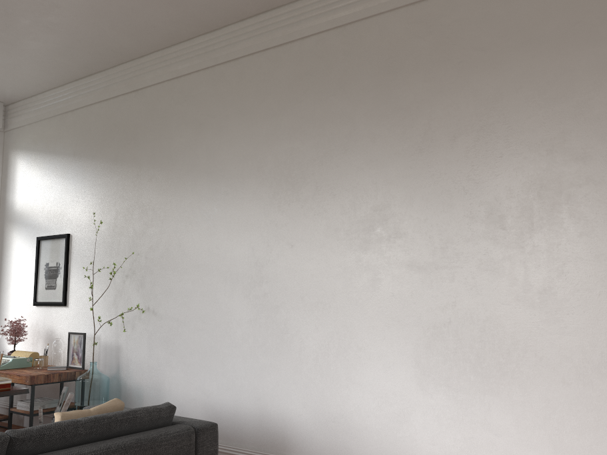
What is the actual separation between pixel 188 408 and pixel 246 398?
2.31ft

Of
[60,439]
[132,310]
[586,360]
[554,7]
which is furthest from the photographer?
[132,310]

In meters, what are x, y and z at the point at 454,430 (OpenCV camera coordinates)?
(1.00, 1.35, 3.91)

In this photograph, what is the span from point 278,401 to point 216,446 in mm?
966

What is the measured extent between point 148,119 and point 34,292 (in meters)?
2.57

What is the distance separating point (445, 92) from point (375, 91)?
1.88ft

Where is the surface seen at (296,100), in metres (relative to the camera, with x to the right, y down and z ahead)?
(-0.06, -1.07, 4.98)

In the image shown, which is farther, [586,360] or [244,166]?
[244,166]

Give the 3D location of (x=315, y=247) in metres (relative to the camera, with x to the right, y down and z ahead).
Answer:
(0.10, 0.16, 4.71)

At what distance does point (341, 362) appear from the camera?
4.46 m

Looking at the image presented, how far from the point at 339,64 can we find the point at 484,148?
144 cm

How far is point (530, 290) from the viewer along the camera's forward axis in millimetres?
3719

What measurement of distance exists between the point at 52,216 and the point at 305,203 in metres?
3.63

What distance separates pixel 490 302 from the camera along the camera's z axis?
3.86m

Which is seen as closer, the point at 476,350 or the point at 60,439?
the point at 60,439

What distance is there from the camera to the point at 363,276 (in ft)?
14.5

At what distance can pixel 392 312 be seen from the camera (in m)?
4.26

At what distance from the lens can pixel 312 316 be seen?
466cm

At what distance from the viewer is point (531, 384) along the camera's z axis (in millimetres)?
3657

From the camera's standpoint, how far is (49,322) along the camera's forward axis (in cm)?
674

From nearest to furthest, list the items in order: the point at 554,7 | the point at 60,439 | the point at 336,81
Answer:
the point at 60,439 < the point at 554,7 < the point at 336,81

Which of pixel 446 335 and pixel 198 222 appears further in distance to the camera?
pixel 198 222

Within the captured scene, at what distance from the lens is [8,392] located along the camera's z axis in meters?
4.52
